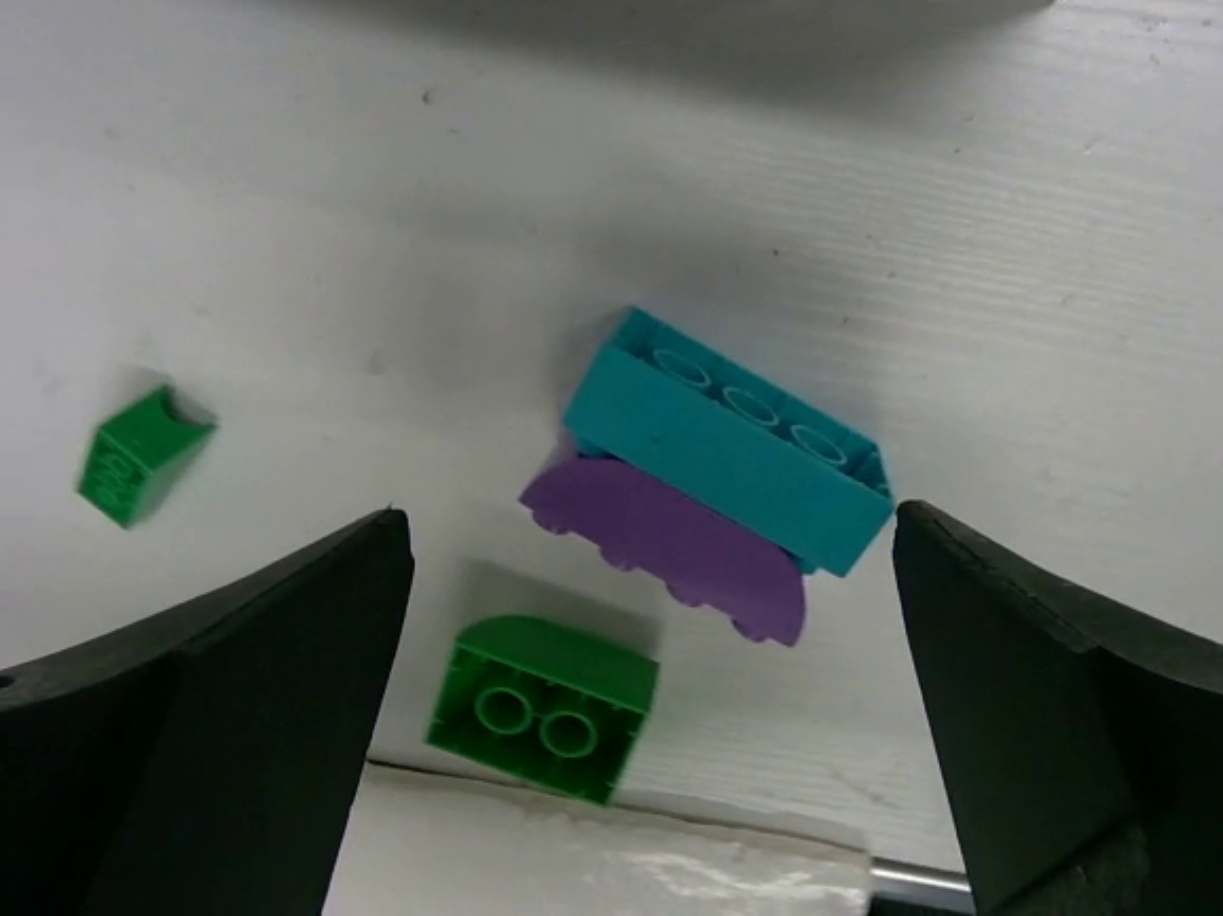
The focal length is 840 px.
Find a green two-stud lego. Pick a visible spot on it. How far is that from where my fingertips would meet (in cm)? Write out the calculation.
Where the fingertips would meet: pixel (651, 522), depth ≈ 14.9 cm
Green two-stud lego: pixel (142, 449), depth ≈ 18.6 cm
Forward = object depth − fingertip depth = 18.6 − 14.9 = 3.7 cm
Right of the fingertips ≈ -11.6 cm
Down from the fingertips ≈ -1.1 cm
Straight-line distance = √(forward² + right² + down²) = √(3.7² + (-11.6)² + (-1.1)²) = 12.2 cm
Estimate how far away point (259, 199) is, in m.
0.18
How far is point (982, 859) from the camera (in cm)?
10.7
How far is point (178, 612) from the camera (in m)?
0.10
